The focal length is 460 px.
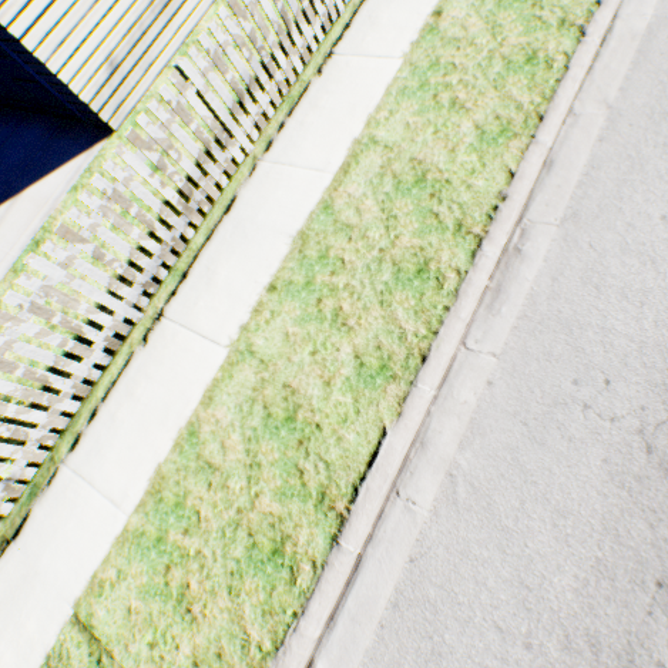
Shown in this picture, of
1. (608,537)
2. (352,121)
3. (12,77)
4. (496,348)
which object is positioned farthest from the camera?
(12,77)

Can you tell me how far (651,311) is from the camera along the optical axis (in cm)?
326

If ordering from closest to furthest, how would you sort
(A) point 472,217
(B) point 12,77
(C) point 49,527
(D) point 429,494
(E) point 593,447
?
(E) point 593,447 < (D) point 429,494 < (A) point 472,217 < (C) point 49,527 < (B) point 12,77

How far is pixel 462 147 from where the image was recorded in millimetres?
4520

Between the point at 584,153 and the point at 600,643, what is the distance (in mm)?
3940

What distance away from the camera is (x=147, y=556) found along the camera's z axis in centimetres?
417

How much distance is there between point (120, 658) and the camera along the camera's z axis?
12.8ft

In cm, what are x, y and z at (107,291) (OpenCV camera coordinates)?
(-279, -54, 608)

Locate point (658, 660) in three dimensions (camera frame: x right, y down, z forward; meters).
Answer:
(1.94, 1.94, 2.50)

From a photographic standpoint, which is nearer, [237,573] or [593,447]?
[593,447]

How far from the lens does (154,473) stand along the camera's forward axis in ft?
14.8

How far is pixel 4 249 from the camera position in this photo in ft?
24.6

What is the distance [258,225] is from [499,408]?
11.0 ft

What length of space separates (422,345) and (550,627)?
218cm

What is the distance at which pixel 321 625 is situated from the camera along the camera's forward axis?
3.36 metres

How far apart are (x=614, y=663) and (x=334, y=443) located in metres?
2.36

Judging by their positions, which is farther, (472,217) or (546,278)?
(472,217)

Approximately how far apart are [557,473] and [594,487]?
0.25m

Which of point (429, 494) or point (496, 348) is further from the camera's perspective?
point (496, 348)

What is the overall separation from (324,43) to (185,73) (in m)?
2.20

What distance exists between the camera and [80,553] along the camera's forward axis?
4492 millimetres

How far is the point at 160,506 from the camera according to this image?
4320 mm

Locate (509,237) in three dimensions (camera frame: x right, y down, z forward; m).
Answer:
(1.62, -0.89, 4.01)
